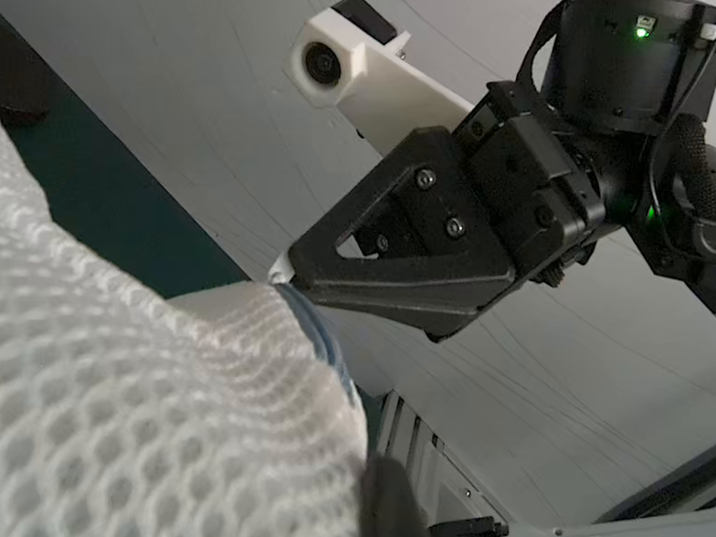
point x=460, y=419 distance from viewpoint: 0.795 m
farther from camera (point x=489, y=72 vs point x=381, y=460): point x=489, y=72
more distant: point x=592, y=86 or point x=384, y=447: point x=384, y=447
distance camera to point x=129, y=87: 0.727 m
